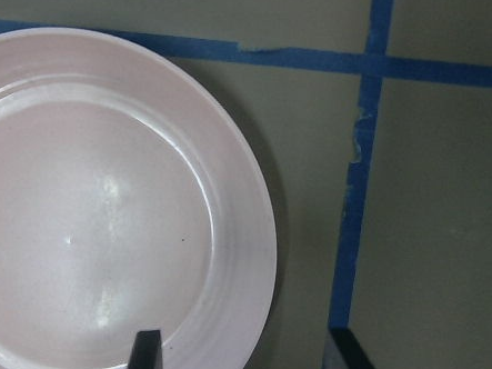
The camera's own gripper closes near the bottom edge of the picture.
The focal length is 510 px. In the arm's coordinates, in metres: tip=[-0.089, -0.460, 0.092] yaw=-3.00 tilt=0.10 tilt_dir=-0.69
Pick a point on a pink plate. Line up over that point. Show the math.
Pink plate: at (60, 198)
Spot straight below the gripper: (242, 285)
Error right in the picture ≈ -0.091 m
Error up in the picture ≈ 0.042 m
Picture right, in the arm's axes = (cos(yaw), sin(yaw)) = (cos(-3.00), sin(-3.00)) = (-0.990, -0.141)
Picture up, in the arm's axes = (-sin(yaw), cos(yaw)) = (0.141, -0.990)
Move = error right * picture right + error up * picture up = -0.091 * (-0.990, -0.141) + 0.042 * (0.141, -0.990) = (0.096, -0.029) m
Goal = tip + move = (-0.089, -0.460) + (0.096, -0.029) = (0.007, -0.489) m
Distance to move = sqrt(0.096^2 + (-0.029)^2) = 0.100 m
Lined up to begin with (within 0.02 m)? 0.100 >= 0.02, so no
